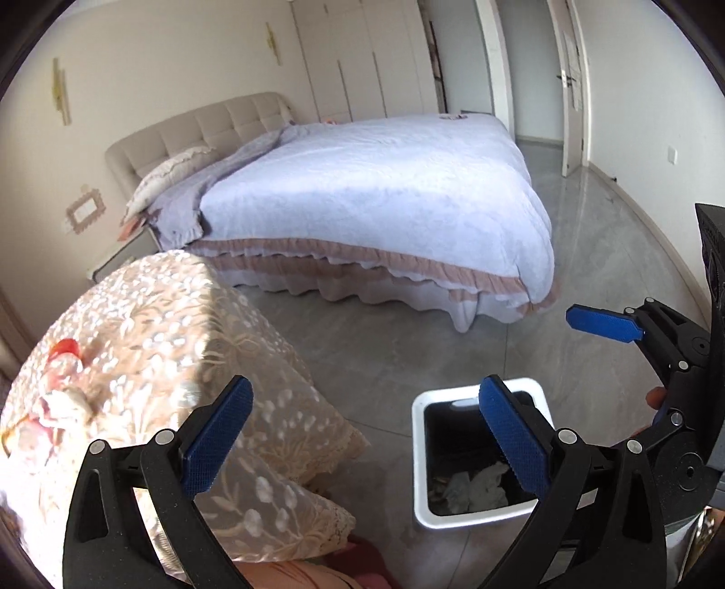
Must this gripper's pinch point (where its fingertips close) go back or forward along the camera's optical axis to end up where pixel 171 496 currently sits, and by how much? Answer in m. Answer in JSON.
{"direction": "back", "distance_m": 0.089}

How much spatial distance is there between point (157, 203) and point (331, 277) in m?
1.16

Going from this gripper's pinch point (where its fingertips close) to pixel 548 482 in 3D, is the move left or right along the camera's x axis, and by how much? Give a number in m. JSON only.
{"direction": "right", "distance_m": 0.051}

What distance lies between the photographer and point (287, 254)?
3.070 feet

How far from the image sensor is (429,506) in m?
0.27

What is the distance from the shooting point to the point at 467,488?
1.447 ft

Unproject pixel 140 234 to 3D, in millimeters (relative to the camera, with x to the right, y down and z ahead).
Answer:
(-1278, -390, 1178)

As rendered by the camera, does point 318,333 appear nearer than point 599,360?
No

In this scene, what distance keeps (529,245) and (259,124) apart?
2488mm

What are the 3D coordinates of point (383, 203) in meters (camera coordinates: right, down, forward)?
(0.048, -0.253, 0.676)

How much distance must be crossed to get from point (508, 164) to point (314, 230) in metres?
0.59

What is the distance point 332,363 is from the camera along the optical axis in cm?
84.0

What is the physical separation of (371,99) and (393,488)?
11.247 ft

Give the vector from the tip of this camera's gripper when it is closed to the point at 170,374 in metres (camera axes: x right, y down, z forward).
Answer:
(-0.149, 0.020, 0.042)

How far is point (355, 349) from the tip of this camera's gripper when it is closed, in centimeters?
74.4

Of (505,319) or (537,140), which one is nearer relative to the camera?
(505,319)

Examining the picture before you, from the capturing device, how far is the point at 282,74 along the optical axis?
2.18 m

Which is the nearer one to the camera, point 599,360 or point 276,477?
point 276,477

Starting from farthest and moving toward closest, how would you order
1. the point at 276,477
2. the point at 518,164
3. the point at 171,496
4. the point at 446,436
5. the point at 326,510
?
1. the point at 518,164
2. the point at 446,436
3. the point at 326,510
4. the point at 276,477
5. the point at 171,496

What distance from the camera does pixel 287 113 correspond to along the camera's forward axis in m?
2.27

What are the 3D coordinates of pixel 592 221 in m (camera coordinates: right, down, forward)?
(1.363, -0.489, 1.194)

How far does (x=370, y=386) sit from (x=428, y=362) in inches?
7.04

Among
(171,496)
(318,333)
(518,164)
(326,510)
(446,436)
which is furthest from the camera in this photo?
(318,333)

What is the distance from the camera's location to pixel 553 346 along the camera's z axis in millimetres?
703

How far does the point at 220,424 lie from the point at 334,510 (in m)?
0.31

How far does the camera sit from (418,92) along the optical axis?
7.730ft

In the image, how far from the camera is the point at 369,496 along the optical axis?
523 millimetres
